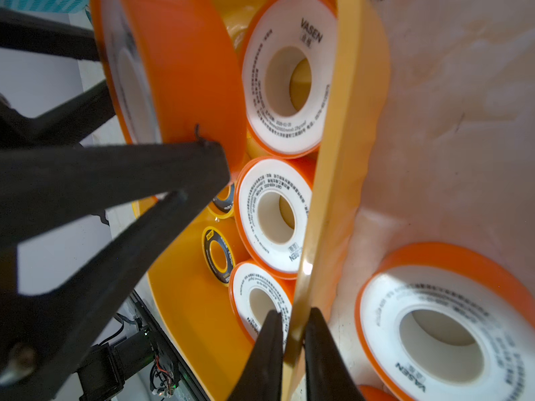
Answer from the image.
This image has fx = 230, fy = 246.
The orange VASEN sealing tape at column 195, row 70 left of the gripper? Yes or no?

yes

Find the depth of the orange VASEN sealing tape at column 195, row 70.

0.067 meters

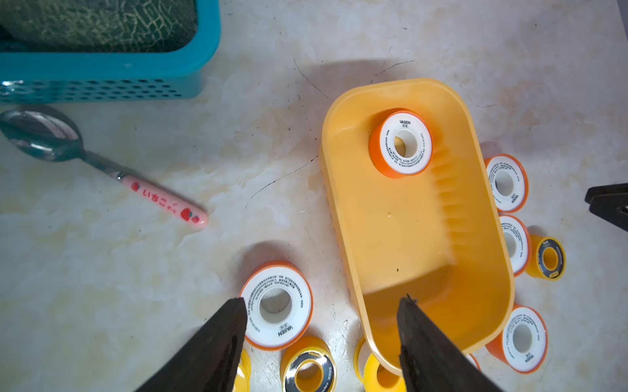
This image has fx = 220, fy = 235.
The pink-handled spoon at column 101, row 166 left of the gripper? Yes or no?

yes

Find the depth of the pink-handled spoon at column 101, row 166.

0.198 meters

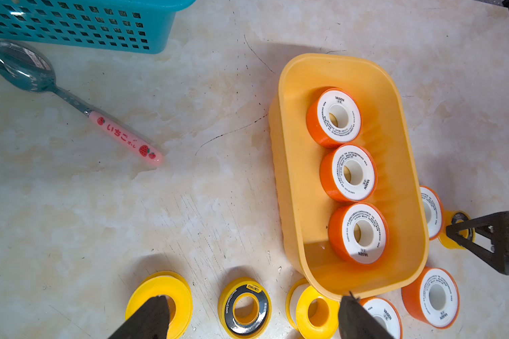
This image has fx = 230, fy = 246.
The shiny metal spoon at column 21, row 65 left of the gripper? Yes or no?

yes

Find the depth of the shiny metal spoon at column 21, row 65.

0.210 meters

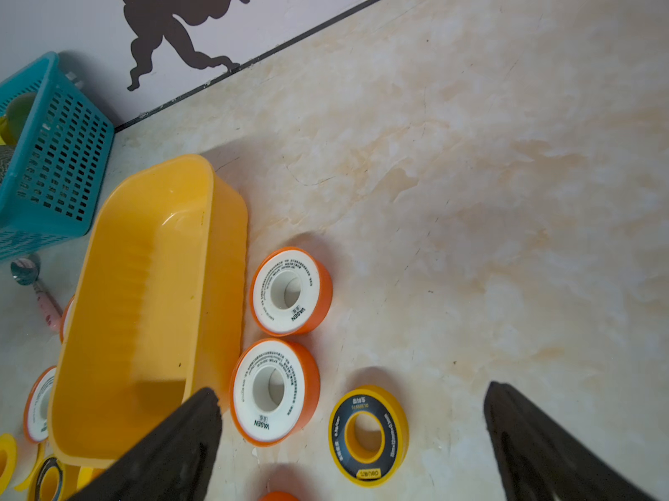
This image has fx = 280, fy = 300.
Find the depth of the black-faced roll at column 368, row 434.

0.210 meters

